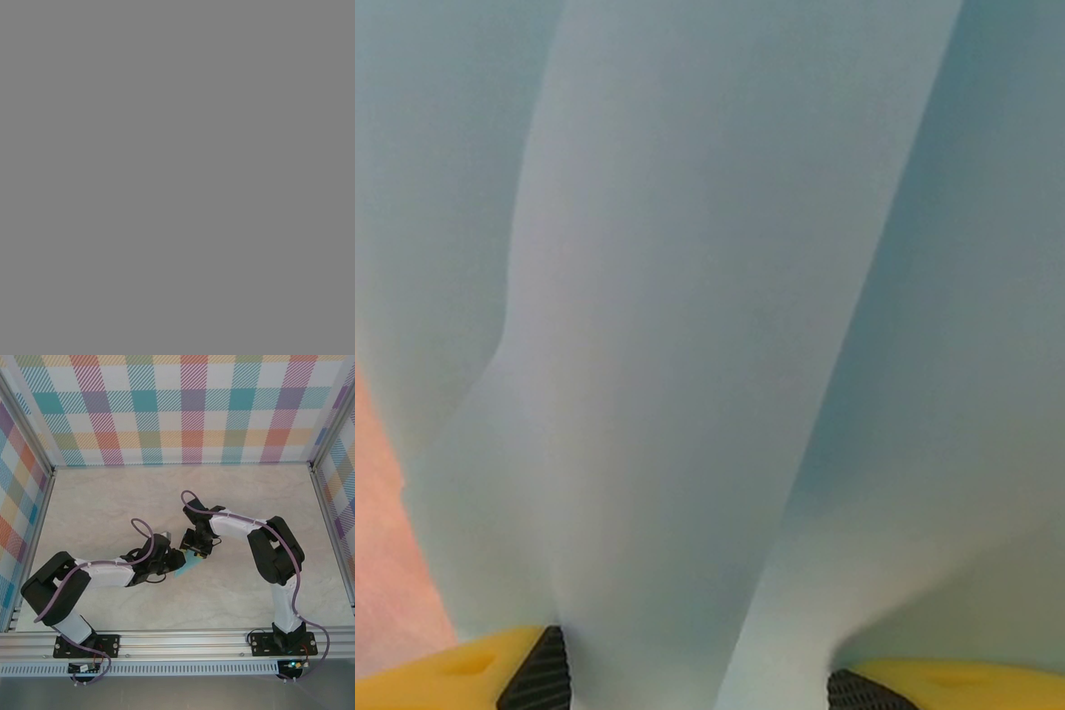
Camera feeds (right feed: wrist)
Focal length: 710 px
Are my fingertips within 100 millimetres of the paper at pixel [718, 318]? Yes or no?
Yes
